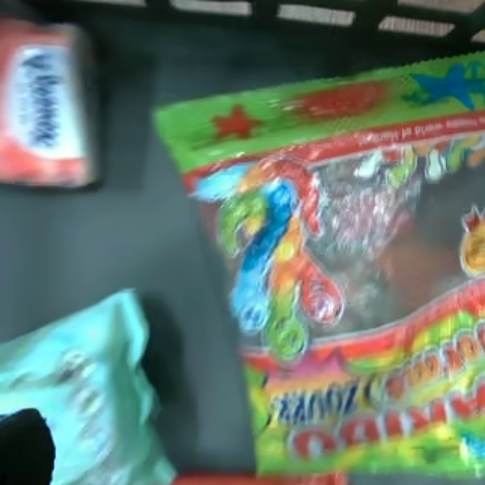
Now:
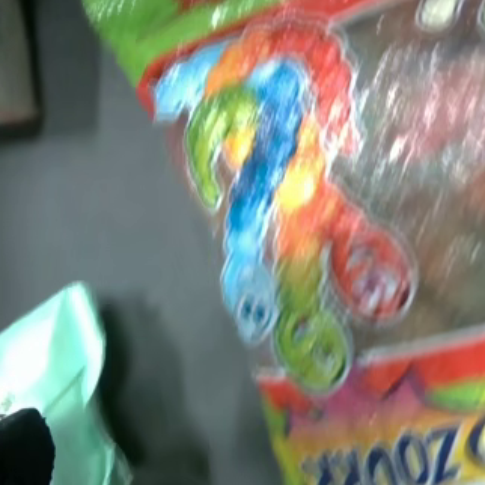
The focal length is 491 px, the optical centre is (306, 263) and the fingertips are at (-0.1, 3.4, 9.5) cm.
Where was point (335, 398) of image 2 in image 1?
[296, 365]
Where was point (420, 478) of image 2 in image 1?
[337, 409]
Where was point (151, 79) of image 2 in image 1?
[197, 175]
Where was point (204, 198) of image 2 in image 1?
[226, 249]
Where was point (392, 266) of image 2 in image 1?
[332, 296]
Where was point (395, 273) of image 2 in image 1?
[333, 300]
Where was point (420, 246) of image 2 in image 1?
[347, 287]
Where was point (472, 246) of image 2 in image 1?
[374, 288]
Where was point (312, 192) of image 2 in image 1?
[293, 254]
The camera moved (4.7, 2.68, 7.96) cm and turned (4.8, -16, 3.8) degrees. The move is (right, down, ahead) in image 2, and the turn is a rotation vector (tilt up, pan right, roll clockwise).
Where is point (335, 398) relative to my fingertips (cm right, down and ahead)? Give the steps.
Same point in image 1: (296, 365)
Lens distortion: small
Without the rotation = (296, 365) rotated by (-4.8, 16, -3.8) degrees = (446, 409)
Parallax in x = 446 − 335 = 111 px
Pixels from centre = 446 − 306 = 140 px
Depth = (focal length × move right − pixels from centre × move ahead) ÷ parallax = (491 × 4.7 − 140 × 7.96) ÷ 111 = (2307.7 − 1114.4) ÷ 111 = 1193.3 ÷ 111 = 10.8 cm
Right of the camera = (x − centre x) × depth ÷ focal length = (335 − 306) × 10.8 ÷ 491 = 0.6 cm
Down from the camera = (y − centre y) × depth ÷ focal length = (398 − 263) × 10.8 ÷ 491 = 3.0 cm
From the fingertips = (right, down, depth) − fingertips = (0.6, 3.0, 10.8) − (-0.1, 3.4, 9.5) = (0.7, -0.4, 1.3) cm
Is that point where the fingertips would close? maybe
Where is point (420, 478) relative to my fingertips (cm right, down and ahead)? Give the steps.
Same point in image 1: (337, 409)
Lens distortion: small
Without the rotation = (337, 409) rotated by (-4.8, 16, -3.8) degrees = (497, 459)
Parallax in x = 497 − 420 = 77 px
Pixels from centre = 497 − 306 = 191 px
Depth = (focal length × move right − pixels from centre × move ahead) ÷ parallax = (491 × 4.7 − 191 × 7.96) ÷ 77 = (2307.7 − 1520.36) ÷ 77 = 787.34 ÷ 77 = 10.2 cm
Right of the camera = (x − centre x) × depth ÷ focal length = (420 − 306) × 10.2 ÷ 491 = 2.4 cm
Down from the camera = (y − centre y) × depth ÷ focal length = (478 − 263) × 10.2 ÷ 491 = 4.5 cm
From the fingertips = (right, down, depth) − fingertips = (2.4, 4.5, 10.2) − (-0.1, 3.4, 9.5) = (2.5, 1.1, 0.7) cm
Is that point where the fingertips would close? maybe
